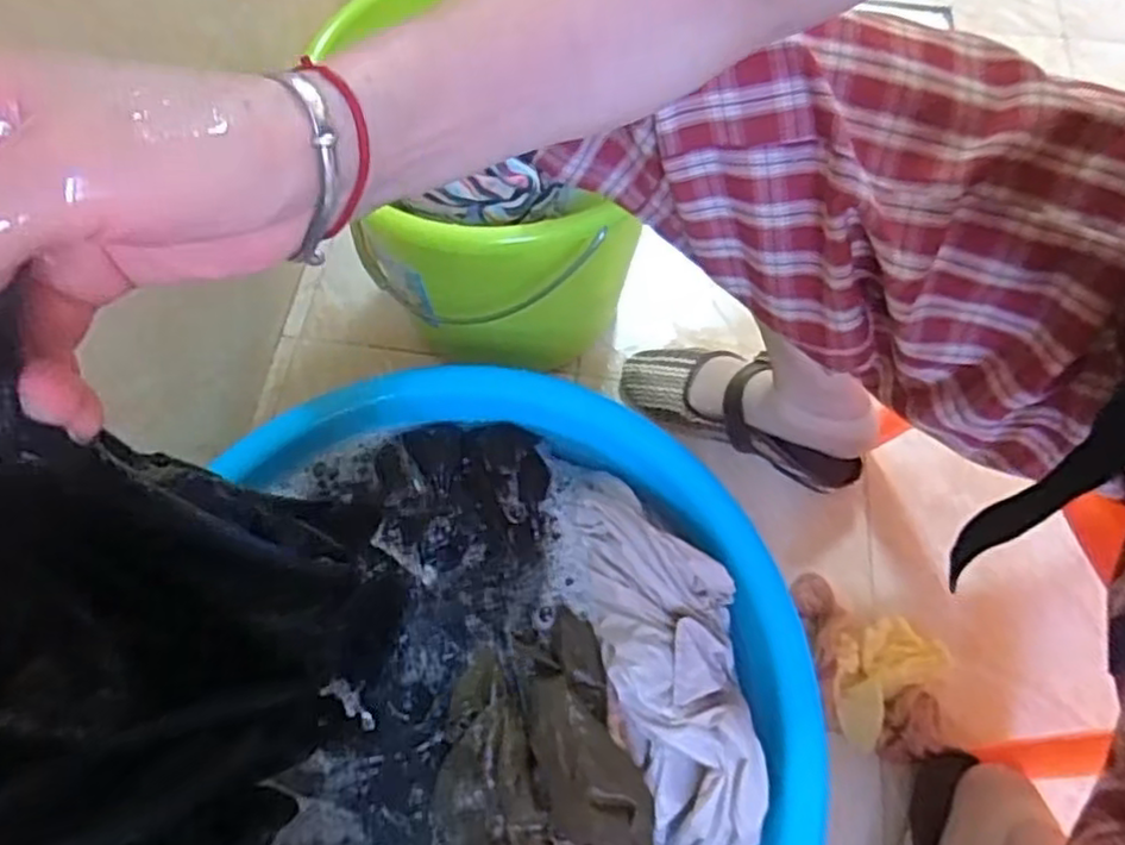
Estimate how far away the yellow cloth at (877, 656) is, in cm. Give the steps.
Edges: (816, 575), (867, 753)
Physical span ≈ 15.9 cm
Span in pixels = sqrt((867 - 816)^2 + (753 - 575)^2) = 185 px
Focal length ≈ 790 px
Distance from the camera = focal length * physical span / span in pixels = 790 * 15.9 / 185 = 67.9 cm
